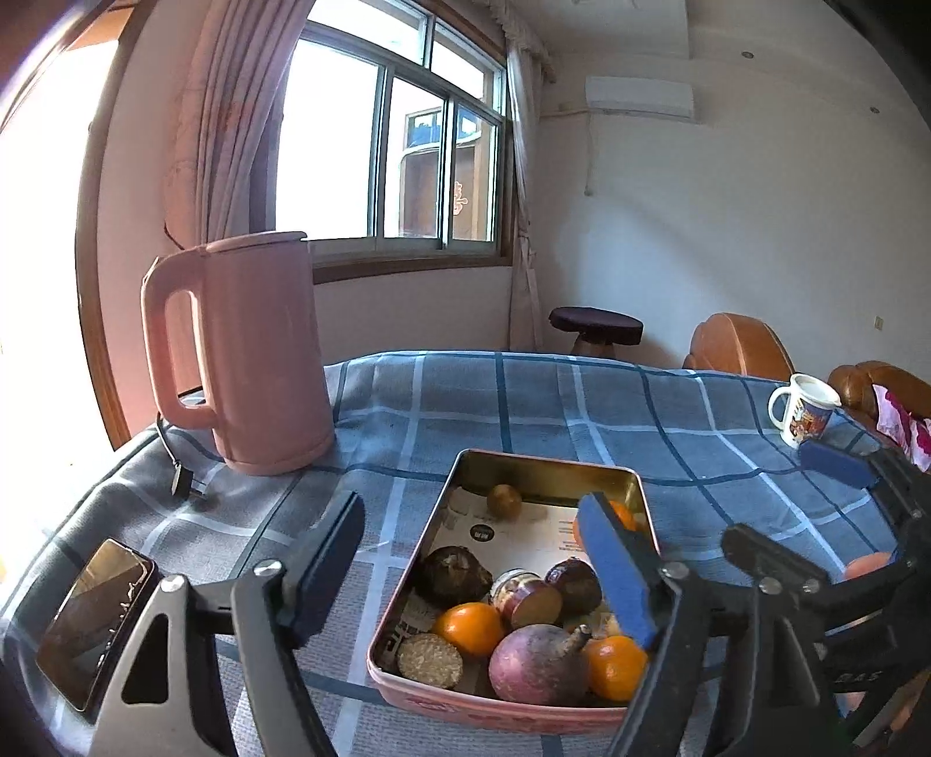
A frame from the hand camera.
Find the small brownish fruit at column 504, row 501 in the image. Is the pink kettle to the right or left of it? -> left
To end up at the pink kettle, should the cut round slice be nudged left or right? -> left
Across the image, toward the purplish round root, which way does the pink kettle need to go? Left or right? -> right
